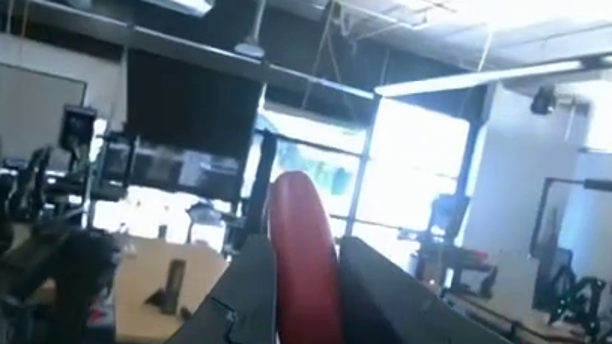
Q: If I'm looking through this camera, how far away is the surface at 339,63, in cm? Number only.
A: 522.6
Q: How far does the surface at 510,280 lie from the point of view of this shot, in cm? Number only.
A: 343.8
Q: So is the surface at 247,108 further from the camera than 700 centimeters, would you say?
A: no
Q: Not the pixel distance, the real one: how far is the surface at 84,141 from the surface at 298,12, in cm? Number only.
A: 276.4
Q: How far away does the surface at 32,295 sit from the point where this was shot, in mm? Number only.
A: 495
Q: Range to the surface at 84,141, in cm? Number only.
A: 313.5
